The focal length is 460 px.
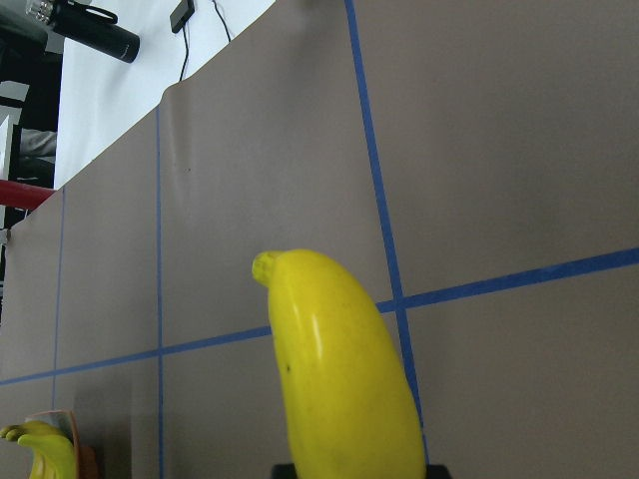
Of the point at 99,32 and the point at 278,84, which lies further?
the point at 99,32

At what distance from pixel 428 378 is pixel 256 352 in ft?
0.69

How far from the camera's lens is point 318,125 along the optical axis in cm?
48.2

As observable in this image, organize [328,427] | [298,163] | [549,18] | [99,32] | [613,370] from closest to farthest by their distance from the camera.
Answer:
[328,427] < [613,370] < [549,18] < [298,163] < [99,32]

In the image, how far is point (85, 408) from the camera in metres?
0.77

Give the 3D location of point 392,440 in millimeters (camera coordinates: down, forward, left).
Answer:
(59, 134, -21)

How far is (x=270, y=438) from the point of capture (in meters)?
0.47

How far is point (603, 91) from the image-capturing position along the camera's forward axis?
30.8 centimetres

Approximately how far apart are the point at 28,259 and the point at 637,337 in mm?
1162

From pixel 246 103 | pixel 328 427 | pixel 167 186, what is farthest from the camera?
pixel 167 186

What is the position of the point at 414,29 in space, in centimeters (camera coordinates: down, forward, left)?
(-18.8, 41.4, -8.6)

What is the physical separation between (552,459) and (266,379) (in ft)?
0.92

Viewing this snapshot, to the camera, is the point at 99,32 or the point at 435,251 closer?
the point at 435,251

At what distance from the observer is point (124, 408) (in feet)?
2.24

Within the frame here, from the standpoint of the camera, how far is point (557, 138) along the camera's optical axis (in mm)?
323

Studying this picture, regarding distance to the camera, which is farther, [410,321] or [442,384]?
[410,321]

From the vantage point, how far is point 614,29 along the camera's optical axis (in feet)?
1.01

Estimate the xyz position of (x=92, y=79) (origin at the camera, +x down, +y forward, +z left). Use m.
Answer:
(-0.417, 1.206, 0.597)

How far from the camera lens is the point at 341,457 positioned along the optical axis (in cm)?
13.0

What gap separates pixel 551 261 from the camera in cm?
31.7

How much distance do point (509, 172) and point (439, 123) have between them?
7.6cm

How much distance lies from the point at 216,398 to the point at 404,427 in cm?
44.9

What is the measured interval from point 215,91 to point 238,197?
6.47 inches
